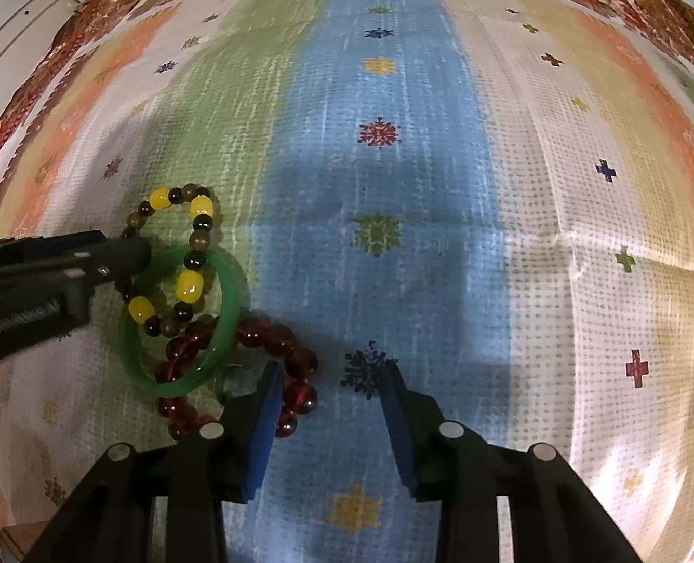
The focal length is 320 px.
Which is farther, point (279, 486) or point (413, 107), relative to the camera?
point (413, 107)

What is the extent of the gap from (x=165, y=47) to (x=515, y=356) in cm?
40.5

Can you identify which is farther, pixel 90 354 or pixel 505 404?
pixel 90 354

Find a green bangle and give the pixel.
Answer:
(184, 327)

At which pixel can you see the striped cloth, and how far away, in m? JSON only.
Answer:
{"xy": [386, 192], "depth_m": 0.143}

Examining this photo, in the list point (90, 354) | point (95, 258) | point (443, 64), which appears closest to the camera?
point (95, 258)

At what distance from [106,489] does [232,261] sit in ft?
0.367

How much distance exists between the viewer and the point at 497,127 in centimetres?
15.0

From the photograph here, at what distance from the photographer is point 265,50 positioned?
0.196 metres

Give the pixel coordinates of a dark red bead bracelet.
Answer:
(300, 362)

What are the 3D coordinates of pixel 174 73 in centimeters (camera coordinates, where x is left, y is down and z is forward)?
(14.7, -18.4, 20.4)

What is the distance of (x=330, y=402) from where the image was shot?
0.389 ft

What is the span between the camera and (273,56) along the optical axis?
7.51 inches

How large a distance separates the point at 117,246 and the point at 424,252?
0.139 meters

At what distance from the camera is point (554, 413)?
10.5 cm

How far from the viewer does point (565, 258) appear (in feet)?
0.411

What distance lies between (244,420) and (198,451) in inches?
0.70

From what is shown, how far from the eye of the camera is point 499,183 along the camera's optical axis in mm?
139

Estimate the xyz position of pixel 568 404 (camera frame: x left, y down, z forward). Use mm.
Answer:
(-96, 51, 105)

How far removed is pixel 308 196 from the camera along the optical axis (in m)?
0.146
